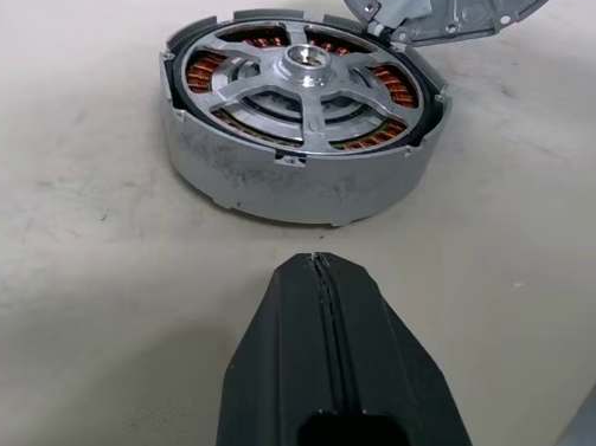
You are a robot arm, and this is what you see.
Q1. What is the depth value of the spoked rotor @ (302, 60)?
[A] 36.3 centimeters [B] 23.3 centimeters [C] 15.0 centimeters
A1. [C]

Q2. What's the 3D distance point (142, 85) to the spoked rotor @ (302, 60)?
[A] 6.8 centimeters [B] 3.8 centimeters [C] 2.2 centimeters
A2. [A]

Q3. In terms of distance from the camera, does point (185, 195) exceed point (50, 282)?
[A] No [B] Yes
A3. [B]

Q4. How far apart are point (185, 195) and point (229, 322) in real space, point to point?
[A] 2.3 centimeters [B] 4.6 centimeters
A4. [B]

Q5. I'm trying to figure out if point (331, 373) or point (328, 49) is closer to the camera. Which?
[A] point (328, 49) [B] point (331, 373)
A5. [B]

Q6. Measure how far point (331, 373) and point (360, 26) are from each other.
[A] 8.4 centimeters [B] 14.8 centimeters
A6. [B]

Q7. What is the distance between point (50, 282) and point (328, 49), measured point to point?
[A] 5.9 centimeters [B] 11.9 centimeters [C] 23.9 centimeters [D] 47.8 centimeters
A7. [B]

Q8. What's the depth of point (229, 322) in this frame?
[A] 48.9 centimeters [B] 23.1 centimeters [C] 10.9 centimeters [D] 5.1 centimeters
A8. [C]

